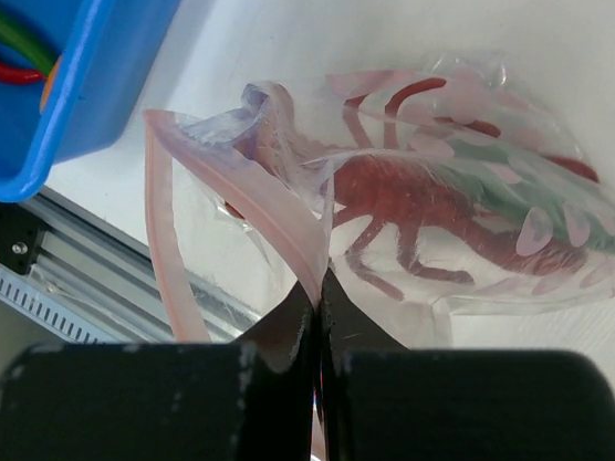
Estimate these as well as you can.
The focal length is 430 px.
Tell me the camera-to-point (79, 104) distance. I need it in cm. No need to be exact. 30cm.
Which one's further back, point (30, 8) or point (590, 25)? Point (30, 8).
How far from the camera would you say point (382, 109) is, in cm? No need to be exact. 34cm.
